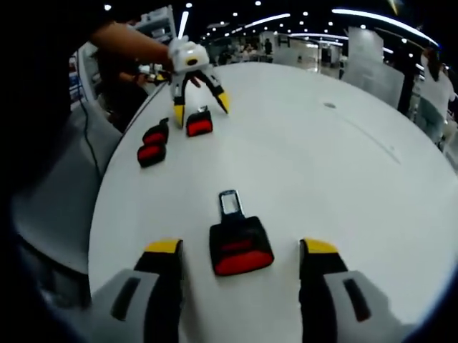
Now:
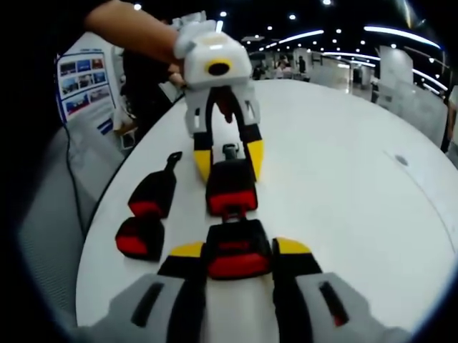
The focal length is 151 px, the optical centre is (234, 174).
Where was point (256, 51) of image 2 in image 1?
[222, 37]
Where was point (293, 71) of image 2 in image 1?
[259, 54]
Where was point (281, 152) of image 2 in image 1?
[233, 108]
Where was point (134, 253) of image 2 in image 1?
[150, 158]
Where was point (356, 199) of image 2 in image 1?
[280, 123]
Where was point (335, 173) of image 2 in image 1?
[267, 113]
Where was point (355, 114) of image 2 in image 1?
[302, 83]
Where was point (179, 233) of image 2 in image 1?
[175, 149]
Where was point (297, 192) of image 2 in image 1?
[241, 122]
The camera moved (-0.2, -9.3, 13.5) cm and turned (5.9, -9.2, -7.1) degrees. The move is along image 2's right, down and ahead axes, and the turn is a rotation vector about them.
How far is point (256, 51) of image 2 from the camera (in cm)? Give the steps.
In image 1: (222, 37)
Lens distortion: too large to triangulate
Depth by eye ~ 433.0 cm
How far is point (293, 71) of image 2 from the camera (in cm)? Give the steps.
In image 1: (259, 54)
Lens distortion: too large to triangulate
Depth by eye ~ 398.2 cm
